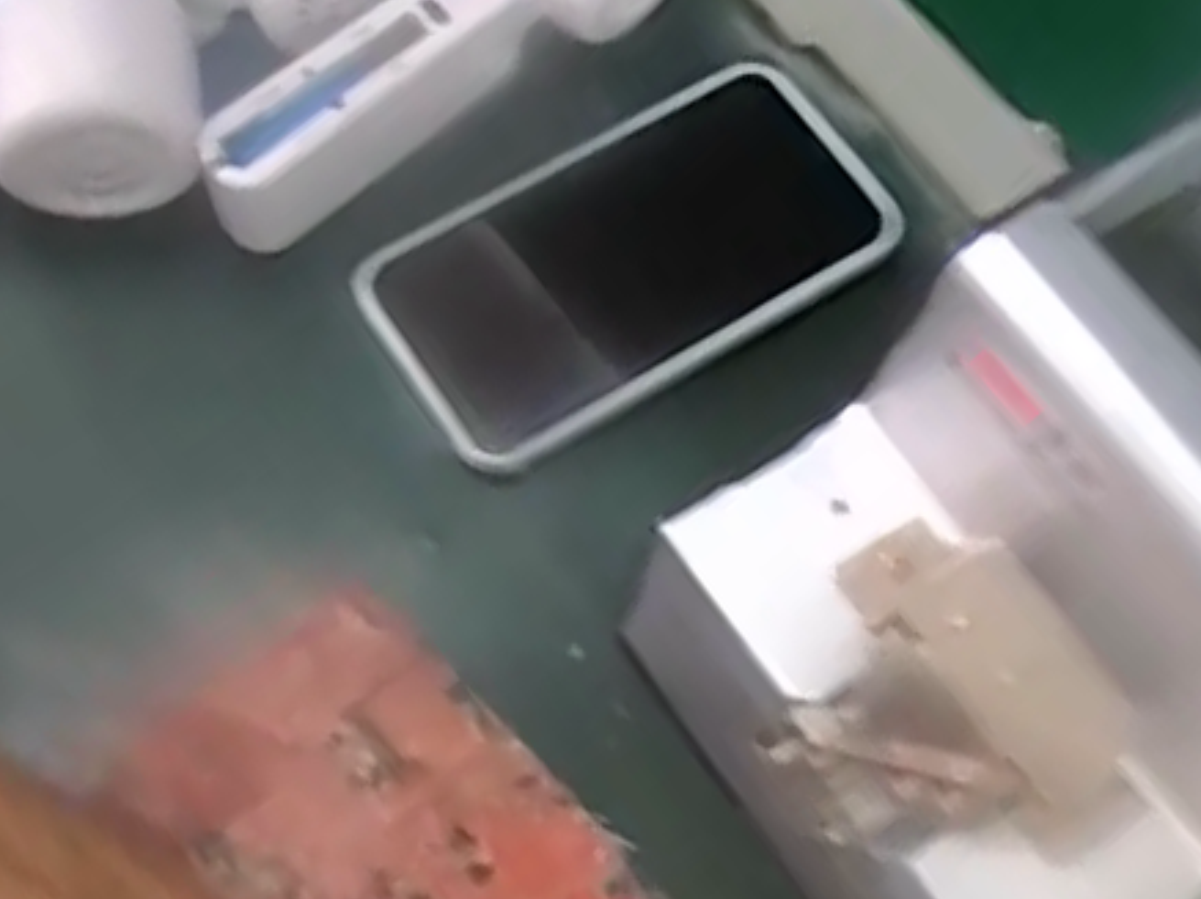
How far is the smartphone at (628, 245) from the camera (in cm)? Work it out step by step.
Edges: (410, 387), (846, 141)
Physical span across the line of sight ≈ 14.4 cm
Span in pixels = √((846 − 410)² + (387 − 141)²) = 501 px
Focal length ≈ 1580 px
Depth = focal length × physical span / span in pixels = 1580 × 14.4 / 501 = 45.4 cm
